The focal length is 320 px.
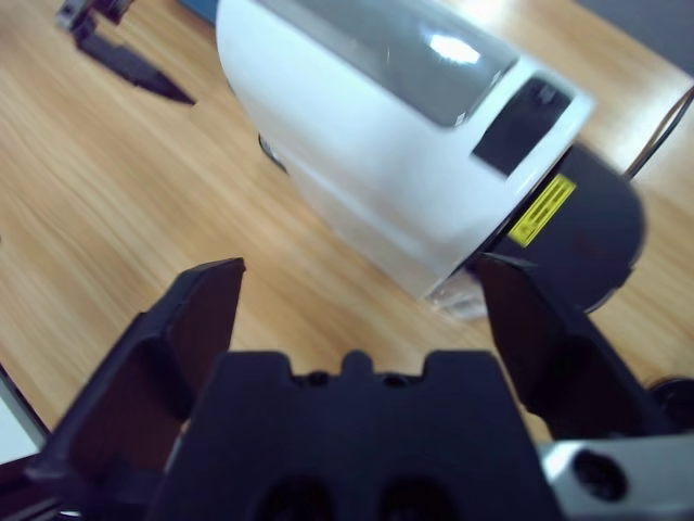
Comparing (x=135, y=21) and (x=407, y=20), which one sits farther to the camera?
(x=135, y=21)

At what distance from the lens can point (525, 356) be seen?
0.298ft

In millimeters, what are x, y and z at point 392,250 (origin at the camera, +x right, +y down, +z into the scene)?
(28, -20, 246)

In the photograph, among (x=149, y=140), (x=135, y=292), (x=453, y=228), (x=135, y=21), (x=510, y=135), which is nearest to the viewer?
(x=510, y=135)

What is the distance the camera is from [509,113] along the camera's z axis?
13.6 cm

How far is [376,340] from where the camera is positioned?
34.3cm

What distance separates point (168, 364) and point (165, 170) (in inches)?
15.72

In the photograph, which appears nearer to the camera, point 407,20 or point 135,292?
point 407,20

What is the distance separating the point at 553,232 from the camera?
0.181 meters

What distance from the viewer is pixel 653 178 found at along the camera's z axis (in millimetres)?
350

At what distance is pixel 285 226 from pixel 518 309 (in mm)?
312

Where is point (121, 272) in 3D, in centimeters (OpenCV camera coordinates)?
(-27.4, -0.3, 37.5)

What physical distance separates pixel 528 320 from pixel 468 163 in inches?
3.19

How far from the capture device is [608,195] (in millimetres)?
181

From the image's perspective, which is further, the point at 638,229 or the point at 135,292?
the point at 135,292

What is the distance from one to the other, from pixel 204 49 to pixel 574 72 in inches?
18.18

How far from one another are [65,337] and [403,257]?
402mm

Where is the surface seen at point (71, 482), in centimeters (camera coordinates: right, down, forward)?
(-4.5, 3.3, 4.9)

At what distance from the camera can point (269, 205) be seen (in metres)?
0.377

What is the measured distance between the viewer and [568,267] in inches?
6.98

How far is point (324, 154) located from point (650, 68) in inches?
17.57

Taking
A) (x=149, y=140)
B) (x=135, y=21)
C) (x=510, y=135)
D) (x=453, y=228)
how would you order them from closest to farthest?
(x=510, y=135)
(x=453, y=228)
(x=149, y=140)
(x=135, y=21)

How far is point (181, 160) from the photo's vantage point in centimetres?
39.4
